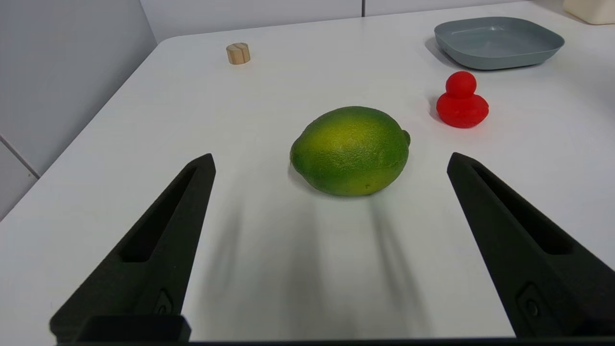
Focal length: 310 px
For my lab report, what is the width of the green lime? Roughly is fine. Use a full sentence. The span of the green lime from edge to edge is 7 centimeters.
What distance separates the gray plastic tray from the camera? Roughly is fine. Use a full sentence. The depth of the gray plastic tray is 43 centimeters.
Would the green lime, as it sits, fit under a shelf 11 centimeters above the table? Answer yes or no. yes
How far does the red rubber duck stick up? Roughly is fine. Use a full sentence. In this pose, the height of the red rubber duck is 4 centimeters.
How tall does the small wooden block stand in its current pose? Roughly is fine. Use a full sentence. In this pose, the height of the small wooden block is 2 centimeters.
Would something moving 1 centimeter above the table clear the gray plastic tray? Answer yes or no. no
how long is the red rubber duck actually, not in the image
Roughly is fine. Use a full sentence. Measured along its longest side, the red rubber duck is about 5 centimeters.
